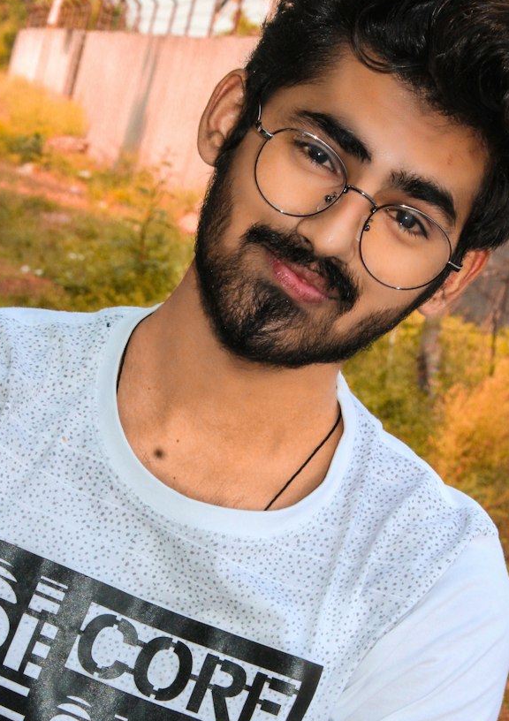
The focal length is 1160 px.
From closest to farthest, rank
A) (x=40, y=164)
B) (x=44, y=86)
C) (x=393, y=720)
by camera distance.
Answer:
(x=393, y=720), (x=40, y=164), (x=44, y=86)

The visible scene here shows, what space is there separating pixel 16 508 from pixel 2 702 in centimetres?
27

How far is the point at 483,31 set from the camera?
1836 mm

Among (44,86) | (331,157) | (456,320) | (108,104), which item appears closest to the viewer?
(331,157)

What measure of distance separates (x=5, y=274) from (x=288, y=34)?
7.80 m

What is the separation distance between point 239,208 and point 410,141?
0.28m

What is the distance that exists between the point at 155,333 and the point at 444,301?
1.86 ft

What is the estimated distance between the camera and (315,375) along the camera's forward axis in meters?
1.86

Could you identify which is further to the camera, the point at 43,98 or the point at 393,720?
the point at 43,98

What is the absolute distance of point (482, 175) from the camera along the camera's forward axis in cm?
194

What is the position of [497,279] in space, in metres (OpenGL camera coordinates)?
(2.76, 0.91, -13.52)

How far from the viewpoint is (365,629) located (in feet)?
5.34

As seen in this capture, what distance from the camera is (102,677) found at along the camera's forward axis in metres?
1.59

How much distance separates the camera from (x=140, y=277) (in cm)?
932

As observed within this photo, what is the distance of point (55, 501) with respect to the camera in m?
1.64

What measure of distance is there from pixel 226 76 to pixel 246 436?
0.72 metres

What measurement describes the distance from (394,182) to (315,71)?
249 mm

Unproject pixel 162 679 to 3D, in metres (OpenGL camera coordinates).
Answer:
(-0.13, -0.45, -1.59)

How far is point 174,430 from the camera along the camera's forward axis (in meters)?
1.76

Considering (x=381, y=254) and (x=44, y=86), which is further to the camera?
(x=44, y=86)

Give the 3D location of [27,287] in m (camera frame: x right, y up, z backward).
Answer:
(-1.80, 0.58, -9.24)

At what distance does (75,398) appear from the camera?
172 cm

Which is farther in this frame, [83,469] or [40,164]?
[40,164]
